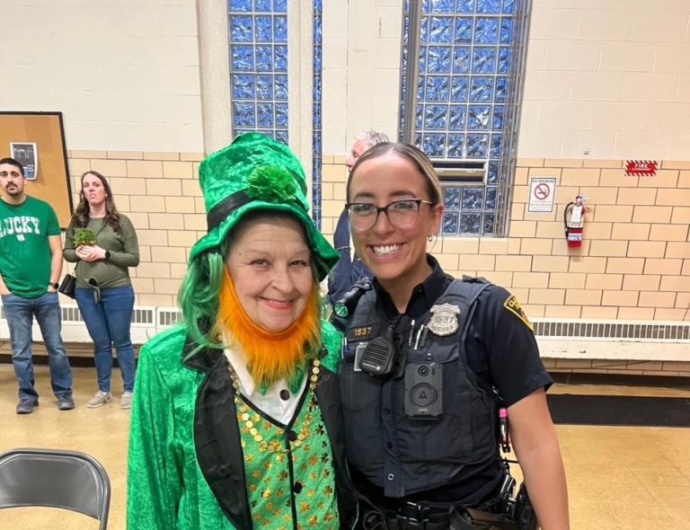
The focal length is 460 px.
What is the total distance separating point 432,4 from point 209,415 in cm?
377

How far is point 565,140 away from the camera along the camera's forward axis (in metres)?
3.76

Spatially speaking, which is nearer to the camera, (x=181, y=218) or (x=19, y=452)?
(x=19, y=452)

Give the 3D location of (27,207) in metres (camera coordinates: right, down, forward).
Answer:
(-2.33, -0.43, 3.36)

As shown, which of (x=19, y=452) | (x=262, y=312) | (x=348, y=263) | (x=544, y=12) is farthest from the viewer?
(x=544, y=12)

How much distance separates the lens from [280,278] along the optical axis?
3.37 ft

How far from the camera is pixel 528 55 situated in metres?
3.63

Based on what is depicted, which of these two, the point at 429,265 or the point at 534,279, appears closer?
the point at 429,265

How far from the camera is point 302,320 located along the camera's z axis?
1.14 m

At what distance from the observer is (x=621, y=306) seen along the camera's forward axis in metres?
4.03

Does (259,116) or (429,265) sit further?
(259,116)

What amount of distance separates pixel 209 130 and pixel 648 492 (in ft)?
13.3

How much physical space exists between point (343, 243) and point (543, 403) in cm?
154

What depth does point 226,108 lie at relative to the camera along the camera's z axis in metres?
3.93

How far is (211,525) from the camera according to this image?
105 centimetres

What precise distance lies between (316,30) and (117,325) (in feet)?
9.16

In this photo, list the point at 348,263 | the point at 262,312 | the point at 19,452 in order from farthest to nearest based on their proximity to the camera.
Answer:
the point at 348,263 > the point at 19,452 > the point at 262,312

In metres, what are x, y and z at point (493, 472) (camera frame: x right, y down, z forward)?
(0.37, 0.51, 1.13)

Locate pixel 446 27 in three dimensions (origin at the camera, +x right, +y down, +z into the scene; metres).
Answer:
(0.83, -1.95, 3.76)

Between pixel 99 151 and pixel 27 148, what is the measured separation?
0.63 meters

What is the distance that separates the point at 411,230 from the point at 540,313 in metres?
3.43

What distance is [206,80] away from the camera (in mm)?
3828

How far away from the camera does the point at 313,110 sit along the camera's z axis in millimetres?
3803
